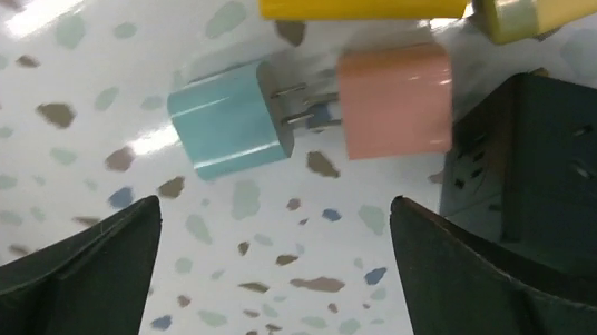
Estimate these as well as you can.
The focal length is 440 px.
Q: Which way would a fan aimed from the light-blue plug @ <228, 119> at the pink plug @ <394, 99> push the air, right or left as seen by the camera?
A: Right.
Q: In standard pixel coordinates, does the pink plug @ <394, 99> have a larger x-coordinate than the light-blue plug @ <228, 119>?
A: Yes.
